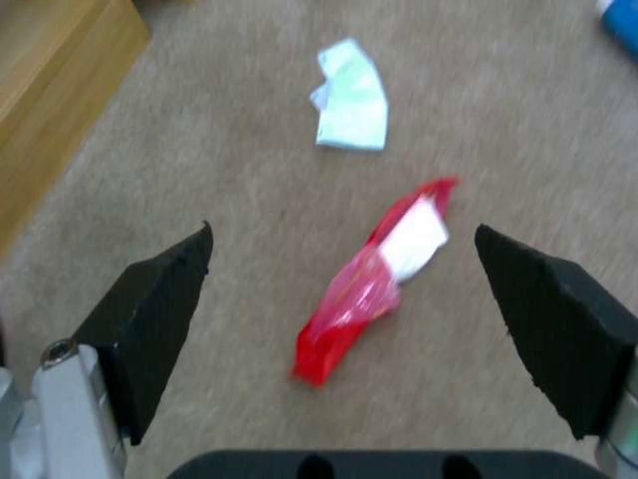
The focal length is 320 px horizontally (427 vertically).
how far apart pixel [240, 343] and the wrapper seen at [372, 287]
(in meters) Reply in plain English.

Pixel [240, 343] and the wrapper seen at [372, 287] are 0.157 m apart.

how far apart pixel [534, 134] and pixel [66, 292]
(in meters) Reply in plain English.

Pixel [534, 134] and pixel [66, 292] are 0.619 m apart.

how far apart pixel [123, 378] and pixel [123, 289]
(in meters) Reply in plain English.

Pixel [123, 378] and pixel [123, 289] are 0.020 m apart.

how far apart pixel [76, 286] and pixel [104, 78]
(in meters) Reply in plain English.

Pixel [76, 286] and pixel [104, 78] are 0.285 m apart.

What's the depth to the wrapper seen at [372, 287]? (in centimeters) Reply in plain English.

The estimated depth of the wrapper seen at [372, 287] from the camera is 31.6 cm.

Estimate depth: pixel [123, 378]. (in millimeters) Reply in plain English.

Pixel [123, 378] appears at a camera distance of 69 mm.

